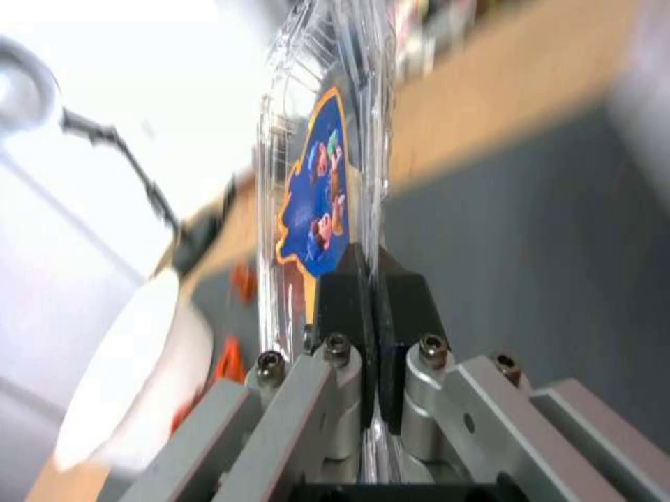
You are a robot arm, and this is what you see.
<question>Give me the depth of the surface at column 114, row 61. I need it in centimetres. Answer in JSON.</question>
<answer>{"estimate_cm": 73.2}</answer>
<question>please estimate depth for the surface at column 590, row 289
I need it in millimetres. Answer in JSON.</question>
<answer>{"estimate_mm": 248}</answer>
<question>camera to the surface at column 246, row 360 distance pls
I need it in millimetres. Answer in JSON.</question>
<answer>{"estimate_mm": 463}</answer>
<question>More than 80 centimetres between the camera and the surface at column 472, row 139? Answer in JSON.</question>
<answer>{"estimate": false}</answer>
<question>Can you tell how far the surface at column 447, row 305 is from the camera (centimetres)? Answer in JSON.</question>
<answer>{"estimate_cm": 31.6}</answer>
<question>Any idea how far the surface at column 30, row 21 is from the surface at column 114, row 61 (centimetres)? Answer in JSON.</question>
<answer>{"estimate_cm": 17.6}</answer>
